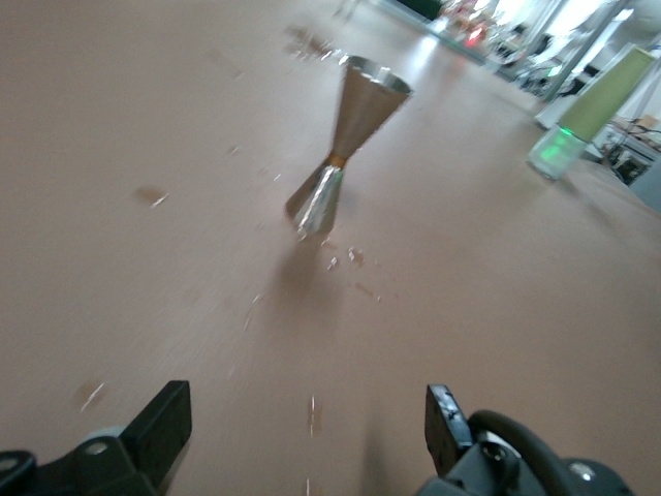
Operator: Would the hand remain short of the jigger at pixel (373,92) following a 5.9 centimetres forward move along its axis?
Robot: Yes
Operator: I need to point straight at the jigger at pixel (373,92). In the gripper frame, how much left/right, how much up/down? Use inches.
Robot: It's 1.3 inches right and 6.0 inches up.
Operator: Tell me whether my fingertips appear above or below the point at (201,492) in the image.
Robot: The fingertips appear above the point at (201,492) in the image.
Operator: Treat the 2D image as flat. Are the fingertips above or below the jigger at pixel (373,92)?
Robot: The fingertips appear below the jigger at pixel (373,92) in the 2D image.
